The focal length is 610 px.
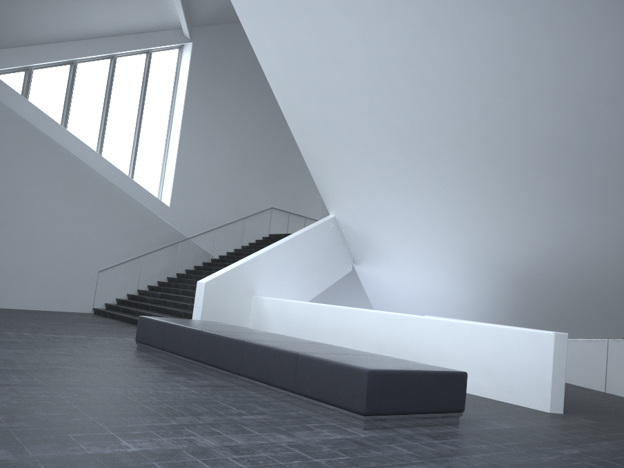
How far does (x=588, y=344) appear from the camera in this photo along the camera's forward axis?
1257cm

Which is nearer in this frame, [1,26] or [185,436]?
[185,436]

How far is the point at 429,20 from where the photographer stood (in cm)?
954

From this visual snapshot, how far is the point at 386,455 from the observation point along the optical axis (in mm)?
4910

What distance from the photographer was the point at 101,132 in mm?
19240

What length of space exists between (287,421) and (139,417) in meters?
1.36

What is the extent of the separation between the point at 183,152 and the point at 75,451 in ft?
58.7

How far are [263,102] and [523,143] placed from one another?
15905 millimetres

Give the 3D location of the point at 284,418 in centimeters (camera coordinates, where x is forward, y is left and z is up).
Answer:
(592, 27, -178)

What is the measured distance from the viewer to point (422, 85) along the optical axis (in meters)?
10.8

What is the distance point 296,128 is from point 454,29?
7261 millimetres

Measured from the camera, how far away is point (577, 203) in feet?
32.7

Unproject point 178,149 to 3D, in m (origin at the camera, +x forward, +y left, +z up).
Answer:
(21.01, 4.59, 2.91)

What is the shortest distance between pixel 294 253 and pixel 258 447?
465 inches

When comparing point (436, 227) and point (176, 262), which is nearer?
point (436, 227)

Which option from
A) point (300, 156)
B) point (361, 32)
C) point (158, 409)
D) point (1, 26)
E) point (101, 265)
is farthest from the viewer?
point (300, 156)

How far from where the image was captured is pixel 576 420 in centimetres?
788

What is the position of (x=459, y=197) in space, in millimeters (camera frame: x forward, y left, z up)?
(12484, -3024, 750)

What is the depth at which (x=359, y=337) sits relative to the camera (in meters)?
11.5

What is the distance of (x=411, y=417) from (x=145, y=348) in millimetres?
5379

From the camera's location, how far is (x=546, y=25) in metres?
7.99

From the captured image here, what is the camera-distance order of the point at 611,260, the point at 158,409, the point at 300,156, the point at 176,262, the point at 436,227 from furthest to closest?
the point at 300,156 > the point at 176,262 > the point at 436,227 > the point at 611,260 > the point at 158,409
